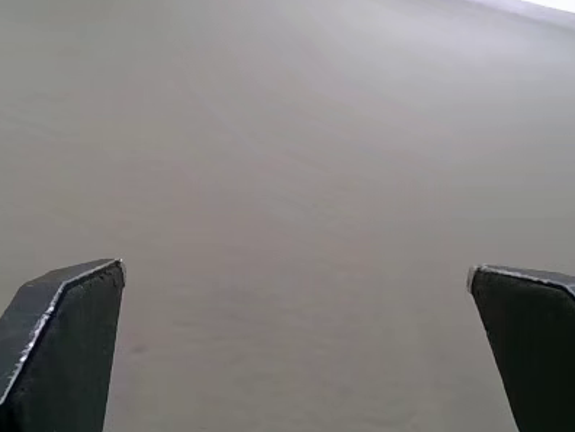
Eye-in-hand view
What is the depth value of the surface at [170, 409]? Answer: Around 11.6 cm
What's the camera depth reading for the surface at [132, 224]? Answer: Around 15.2 cm
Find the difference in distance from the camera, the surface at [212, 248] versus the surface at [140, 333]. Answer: Around 2.8 cm
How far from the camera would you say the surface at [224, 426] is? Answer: Around 11.9 cm
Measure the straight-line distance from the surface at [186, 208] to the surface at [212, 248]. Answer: Around 1.6 cm
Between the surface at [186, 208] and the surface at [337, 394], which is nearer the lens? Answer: The surface at [337, 394]
